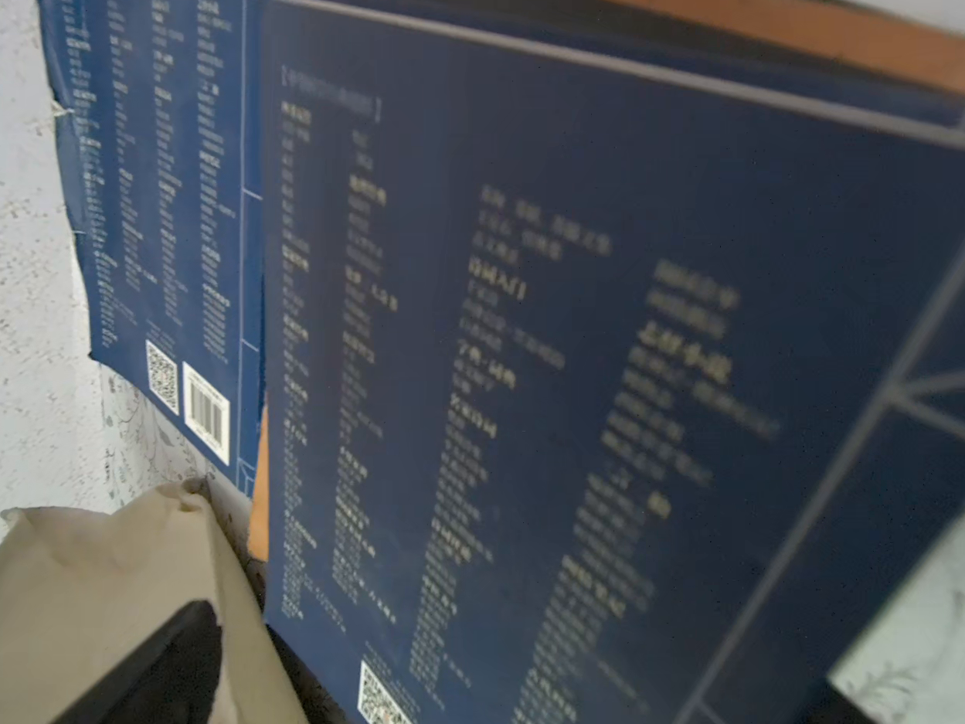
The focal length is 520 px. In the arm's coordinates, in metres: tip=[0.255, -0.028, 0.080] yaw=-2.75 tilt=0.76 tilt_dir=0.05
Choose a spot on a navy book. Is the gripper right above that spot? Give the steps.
Navy book: pixel (613, 409)
Going straight down, the gripper lands at: (505, 605)
Offset right in the image: about 0.021 m
Offset up in the image: about 0.043 m
Image right, in the arm's axes = (cos(yaw), sin(yaw)) = (cos(-2.75), sin(-2.75)) = (-0.924, -0.382)
Image up, in the arm's axes = (-sin(yaw), cos(yaw)) = (0.382, -0.924)
Move = offset right * image right + offset up * image up = 0.021 * (-0.924, -0.382) + 0.043 * (0.382, -0.924) = (-0.003, -0.048) m
Goal = tip + move = (0.255, -0.028) + (-0.003, -0.048) = (0.252, -0.076) m
Distance to move = sqrt((-0.003)^2 + (-0.048)^2) = 0.048 m
Lined up (within 0.02 m)? 0.048 >= 0.02, so no
